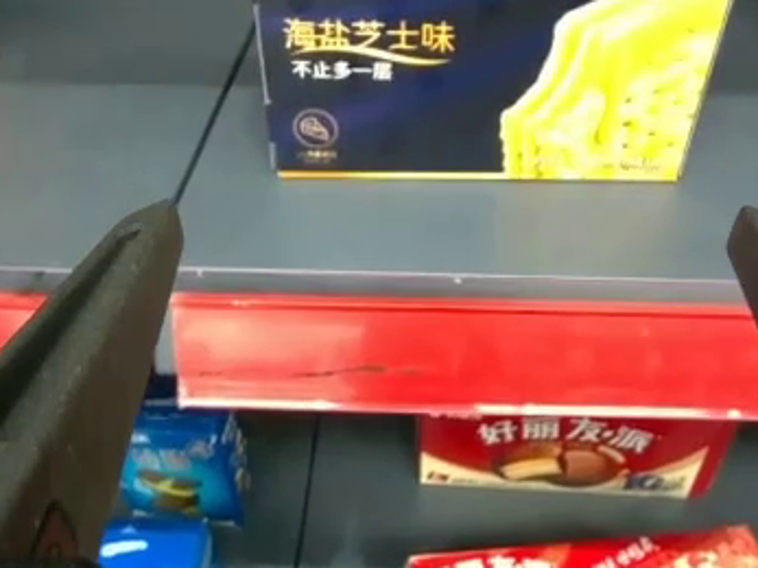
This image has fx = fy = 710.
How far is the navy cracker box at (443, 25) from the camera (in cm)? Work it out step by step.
Real span ≈ 16.6 cm
Edges: (257, 23), (722, 29)
Span in the image = √((722 − 257)² + (29 − 23)²) = 465 px
Depth = focal length × real span / span in the image = 710 × 16.6 / 465 = 25.3 cm
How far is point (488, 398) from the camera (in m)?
0.25
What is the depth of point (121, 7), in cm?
42.9
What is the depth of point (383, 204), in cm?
27.9
